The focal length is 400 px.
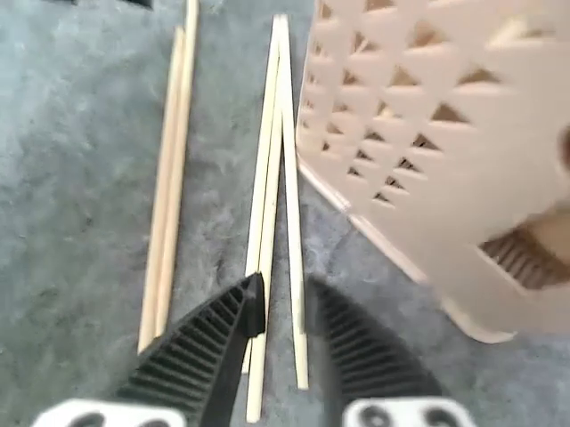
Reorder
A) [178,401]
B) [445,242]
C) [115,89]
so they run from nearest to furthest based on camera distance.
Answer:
[178,401] → [445,242] → [115,89]

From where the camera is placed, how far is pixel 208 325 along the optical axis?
4.08 inches

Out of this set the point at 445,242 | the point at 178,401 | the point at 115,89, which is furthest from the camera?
the point at 115,89

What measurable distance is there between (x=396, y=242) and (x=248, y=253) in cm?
6.8

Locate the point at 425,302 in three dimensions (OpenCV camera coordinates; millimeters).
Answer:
(67, 43, 188)

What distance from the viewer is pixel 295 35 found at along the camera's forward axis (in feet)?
0.74

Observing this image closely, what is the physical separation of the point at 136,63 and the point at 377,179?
144 millimetres

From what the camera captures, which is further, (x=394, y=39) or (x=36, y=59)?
(x=36, y=59)

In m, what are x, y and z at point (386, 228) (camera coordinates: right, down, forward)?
(0.046, 0.008, 0.179)

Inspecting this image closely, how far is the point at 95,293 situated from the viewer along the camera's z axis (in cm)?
18.1

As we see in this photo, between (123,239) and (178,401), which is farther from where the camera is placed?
(123,239)

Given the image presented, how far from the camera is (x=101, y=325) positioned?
177 millimetres

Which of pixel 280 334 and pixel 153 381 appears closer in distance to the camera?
pixel 153 381

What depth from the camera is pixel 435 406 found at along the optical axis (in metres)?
0.08

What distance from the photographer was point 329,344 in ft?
0.32

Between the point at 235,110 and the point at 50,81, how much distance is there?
96mm

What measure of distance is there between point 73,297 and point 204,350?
11.3cm

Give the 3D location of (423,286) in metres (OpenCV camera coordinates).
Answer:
(0.066, 0.036, 0.189)

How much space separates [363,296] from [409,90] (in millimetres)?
107

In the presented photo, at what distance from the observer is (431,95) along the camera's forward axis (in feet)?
0.34

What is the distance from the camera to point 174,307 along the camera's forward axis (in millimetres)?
181

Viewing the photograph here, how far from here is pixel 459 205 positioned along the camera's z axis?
126 mm

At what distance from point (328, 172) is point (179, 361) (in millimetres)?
116
